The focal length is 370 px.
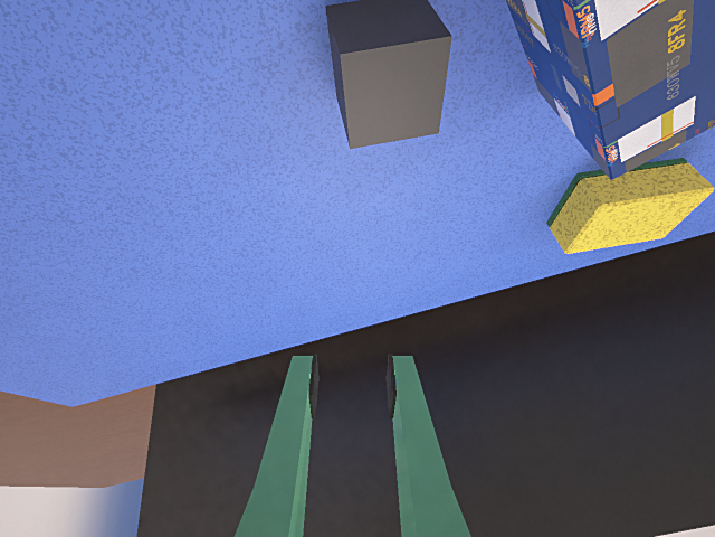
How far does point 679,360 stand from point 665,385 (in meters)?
0.045

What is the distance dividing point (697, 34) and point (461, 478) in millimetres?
544

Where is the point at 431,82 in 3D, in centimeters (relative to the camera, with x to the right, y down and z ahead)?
(3.4, -8.4, 16.6)

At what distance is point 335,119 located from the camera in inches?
8.89

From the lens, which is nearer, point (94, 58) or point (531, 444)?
point (94, 58)

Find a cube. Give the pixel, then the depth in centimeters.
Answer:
[388,68], 15.8 centimeters

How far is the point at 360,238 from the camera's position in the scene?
32.8 centimetres

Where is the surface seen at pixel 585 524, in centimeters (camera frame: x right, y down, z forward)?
(28.8, 32.2, 46.2)

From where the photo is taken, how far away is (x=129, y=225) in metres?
0.267

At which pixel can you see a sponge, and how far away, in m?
(627, 205), 0.289 m

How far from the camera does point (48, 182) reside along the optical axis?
0.227 meters

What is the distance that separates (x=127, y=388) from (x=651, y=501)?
701 millimetres

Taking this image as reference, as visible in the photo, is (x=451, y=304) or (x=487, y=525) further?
(x=451, y=304)

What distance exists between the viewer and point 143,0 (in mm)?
162

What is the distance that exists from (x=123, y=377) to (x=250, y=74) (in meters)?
0.450

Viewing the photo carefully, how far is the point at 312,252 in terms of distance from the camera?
33.1 centimetres

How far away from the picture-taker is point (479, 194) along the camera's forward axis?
0.307 metres

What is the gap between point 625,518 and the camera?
456 millimetres

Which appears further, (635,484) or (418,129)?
(635,484)
